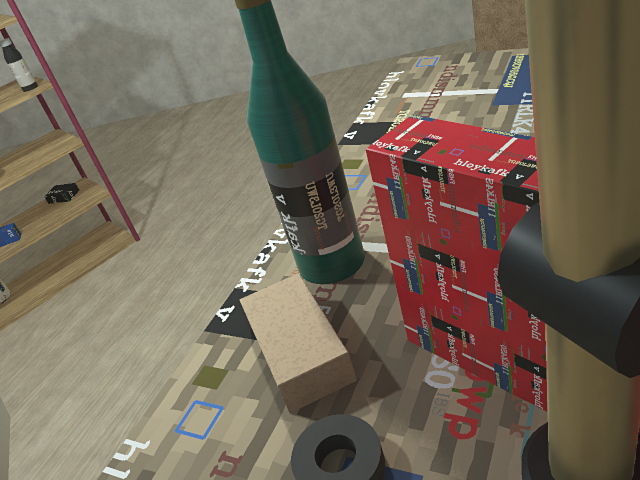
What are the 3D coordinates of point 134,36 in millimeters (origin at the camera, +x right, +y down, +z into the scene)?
(-854, -937, 2736)

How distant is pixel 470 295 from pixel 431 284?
1.43 inches

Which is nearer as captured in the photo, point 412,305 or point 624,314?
point 624,314

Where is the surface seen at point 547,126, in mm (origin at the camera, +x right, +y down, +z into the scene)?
(85, -42, 221)

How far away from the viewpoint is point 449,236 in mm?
413

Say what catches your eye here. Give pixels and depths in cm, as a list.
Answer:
- bottle (299, 154): 53.8 cm

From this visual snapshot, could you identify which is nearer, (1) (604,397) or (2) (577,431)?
(1) (604,397)

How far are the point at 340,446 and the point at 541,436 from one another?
15.2 centimetres

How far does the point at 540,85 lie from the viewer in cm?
21.5

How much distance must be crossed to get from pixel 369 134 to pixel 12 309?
57.83 inches

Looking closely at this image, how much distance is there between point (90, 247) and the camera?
203.9 cm

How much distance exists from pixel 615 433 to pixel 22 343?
5.730 ft

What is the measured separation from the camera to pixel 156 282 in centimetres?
180.0

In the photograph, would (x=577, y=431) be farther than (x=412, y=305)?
No

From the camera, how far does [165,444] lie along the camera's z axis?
1.685 ft

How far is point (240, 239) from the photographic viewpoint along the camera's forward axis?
1876 mm

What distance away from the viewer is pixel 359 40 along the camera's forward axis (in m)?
2.737

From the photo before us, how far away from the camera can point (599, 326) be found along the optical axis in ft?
0.821
